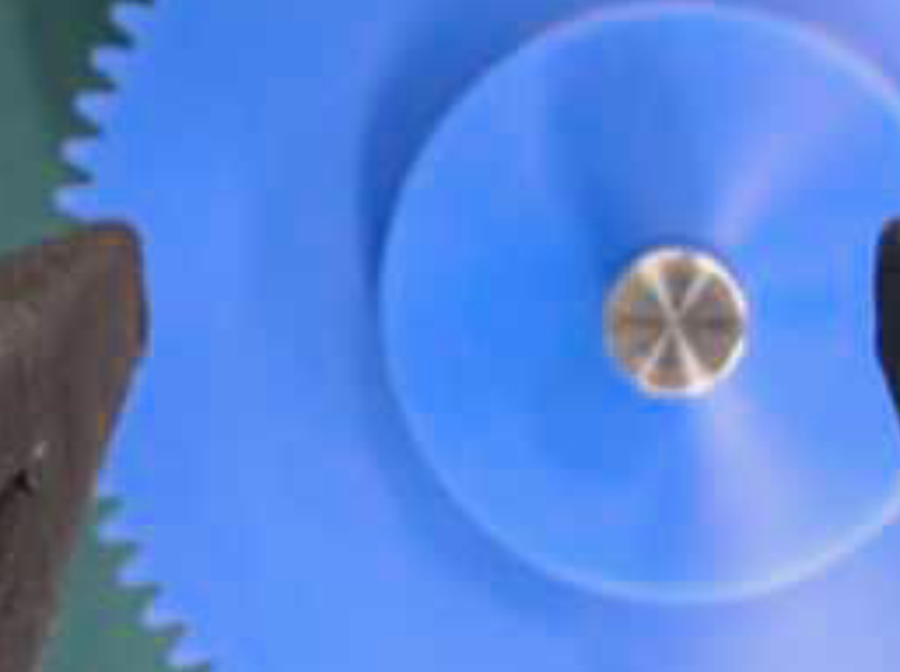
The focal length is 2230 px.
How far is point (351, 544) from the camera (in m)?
0.222
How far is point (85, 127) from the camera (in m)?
0.270
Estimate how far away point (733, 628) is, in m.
0.219
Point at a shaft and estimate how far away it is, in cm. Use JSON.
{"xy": [677, 316], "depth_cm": 19.2}
